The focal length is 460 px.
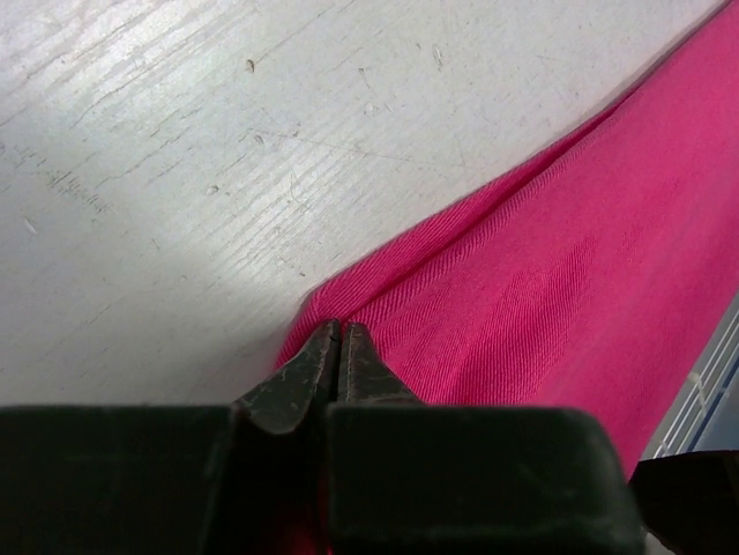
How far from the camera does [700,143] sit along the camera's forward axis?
0.904ft

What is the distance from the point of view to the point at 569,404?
23.7 centimetres

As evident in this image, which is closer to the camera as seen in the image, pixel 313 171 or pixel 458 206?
pixel 313 171

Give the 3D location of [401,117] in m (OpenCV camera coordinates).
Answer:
(0.014, -0.056, 0.155)

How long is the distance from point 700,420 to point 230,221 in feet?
1.690

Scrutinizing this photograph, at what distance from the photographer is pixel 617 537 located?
0.029 metres

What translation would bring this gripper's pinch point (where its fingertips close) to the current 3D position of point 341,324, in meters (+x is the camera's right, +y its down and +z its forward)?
(-0.001, -0.003, -0.001)

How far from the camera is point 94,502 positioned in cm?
3.0

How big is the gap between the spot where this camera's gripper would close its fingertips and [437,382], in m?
0.052

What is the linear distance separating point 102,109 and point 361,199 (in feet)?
0.257

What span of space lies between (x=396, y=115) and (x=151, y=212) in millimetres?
85

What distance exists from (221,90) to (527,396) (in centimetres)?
17.1

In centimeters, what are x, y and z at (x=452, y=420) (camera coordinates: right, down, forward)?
(0.7, 1.0, 3.4)

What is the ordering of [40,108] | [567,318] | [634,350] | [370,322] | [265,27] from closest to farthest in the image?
1. [40,108]
2. [265,27]
3. [370,322]
4. [567,318]
5. [634,350]

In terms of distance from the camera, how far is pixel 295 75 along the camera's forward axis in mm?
130

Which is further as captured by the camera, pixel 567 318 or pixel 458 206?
pixel 567 318

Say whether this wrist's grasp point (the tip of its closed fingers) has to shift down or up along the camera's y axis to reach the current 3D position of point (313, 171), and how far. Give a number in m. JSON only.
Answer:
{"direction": "up", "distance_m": 0.051}

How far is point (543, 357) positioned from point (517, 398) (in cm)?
2.4

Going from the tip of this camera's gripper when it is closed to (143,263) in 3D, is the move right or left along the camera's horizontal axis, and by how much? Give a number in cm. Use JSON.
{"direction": "left", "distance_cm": 5.1}

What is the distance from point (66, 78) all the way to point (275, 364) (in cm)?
9.4

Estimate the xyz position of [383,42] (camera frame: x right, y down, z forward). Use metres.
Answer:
(0.007, -0.077, 0.145)

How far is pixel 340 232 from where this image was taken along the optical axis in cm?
15.0

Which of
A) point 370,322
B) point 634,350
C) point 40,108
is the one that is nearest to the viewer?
point 40,108

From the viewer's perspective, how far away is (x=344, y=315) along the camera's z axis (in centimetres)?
15.5

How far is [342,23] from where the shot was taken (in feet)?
0.443

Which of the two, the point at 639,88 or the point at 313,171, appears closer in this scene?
the point at 313,171

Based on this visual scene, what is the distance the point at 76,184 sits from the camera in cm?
10.5
